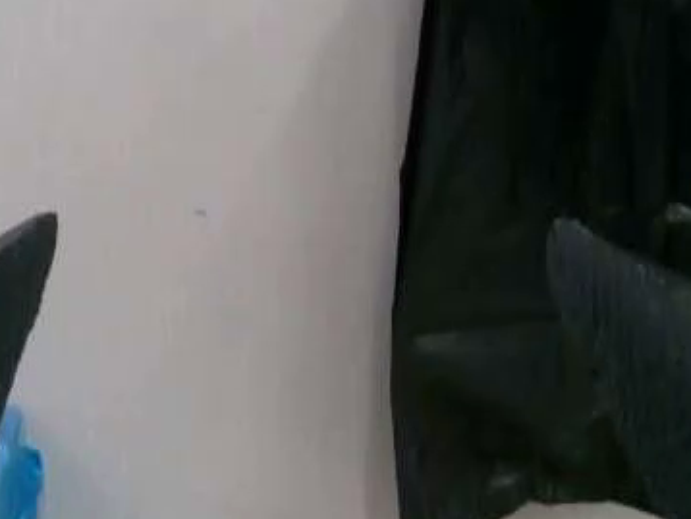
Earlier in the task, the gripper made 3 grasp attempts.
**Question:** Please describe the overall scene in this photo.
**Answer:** A plain, pale surface fills much of the left and centre of the view, while a dark, wrinkled material covers most of the right side. Dark, pointed gripper fingers extend in from the left and right edges. A small portion of something bright blue appears in the lower left corner.

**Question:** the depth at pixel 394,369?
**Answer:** 17.2 inches

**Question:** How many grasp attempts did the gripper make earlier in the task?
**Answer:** The gripper made 3 grasp attempts earlier in the task.

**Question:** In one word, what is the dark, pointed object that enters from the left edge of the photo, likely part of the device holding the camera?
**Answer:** Finger

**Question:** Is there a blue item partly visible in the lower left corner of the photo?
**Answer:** Yes, a blue item is partly visible in the lower left corner.

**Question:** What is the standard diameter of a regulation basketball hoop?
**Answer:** A regulation basketball hoop has an inner diameter of 18 inches, or approximately 46 centimetres.

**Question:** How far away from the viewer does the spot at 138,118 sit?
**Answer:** 17.2 inches

